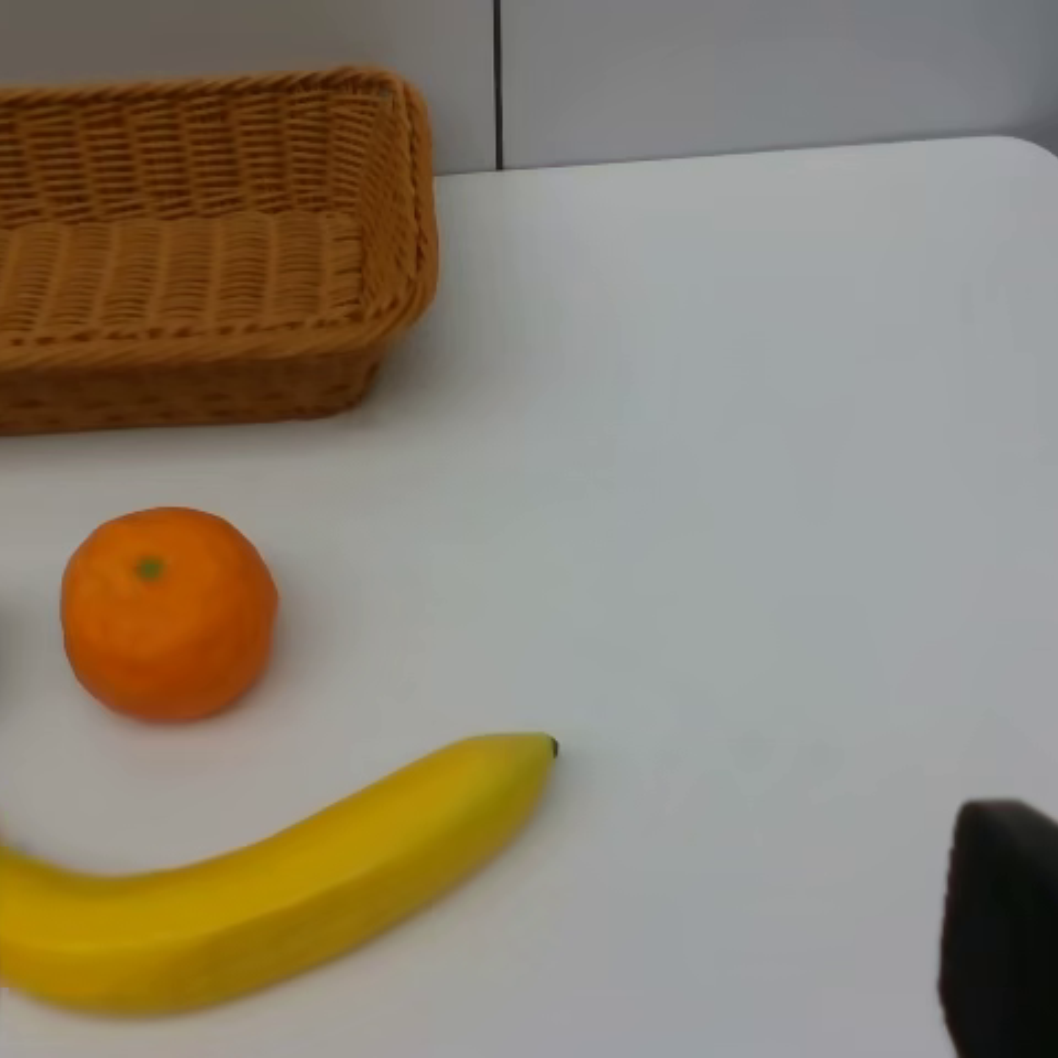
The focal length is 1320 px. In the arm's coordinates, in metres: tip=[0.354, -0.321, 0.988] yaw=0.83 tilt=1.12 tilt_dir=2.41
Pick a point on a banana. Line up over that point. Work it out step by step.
Banana: at (208, 931)
Going straight down, the gripper lands: below the image
Gap right in the image ≈ -0.074 m
Gap up in the image ≈ 0.109 m
Image right, in the arm's axes = (cos(yaw), sin(yaw)) = (cos(0.83), sin(0.83)) = (0.675, 0.738)
Image up, in the arm's axes = (-sin(yaw), cos(yaw)) = (-0.738, 0.675)
Move = gap right × image right + gap up × image up = -0.074 × (0.675, 0.738) + 0.109 × (-0.738, 0.675) = (-0.130, 0.019) m
Goal = tip + move = (0.354, -0.321) + (-0.130, 0.019) = (0.224, -0.302) m
Length of the move = √((-0.130)² + 0.019²) = 0.131 m
Lined up before moving (within 0.02 m)? 0.131 ≥ 0.02, so no
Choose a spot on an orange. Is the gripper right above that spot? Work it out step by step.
Orange: at (170, 596)
Going straight down, the gripper lands: below the image
Gap right in the image ≈ -0.095 m
Gap up in the image ≈ 0.217 m
Image right, in the arm's axes = (cos(yaw), sin(yaw)) = (cos(0.83), sin(0.83)) = (0.675, 0.738)
Image up, in the arm's axes = (-sin(yaw), cos(yaw)) = (-0.738, 0.675)
Move = gap right × image right + gap up × image up = -0.095 × (0.675, 0.738) + 0.217 × (-0.738, 0.675) = (-0.224, 0.076) m
Goal = tip + move = (0.354, -0.321) + (-0.224, 0.076) = (0.130, -0.245) m
Length of the move = √((-0.224)² + 0.076²) = 0.237 m
Lined up (within 0.02 m)? 0.237 ≥ 0.02, so no
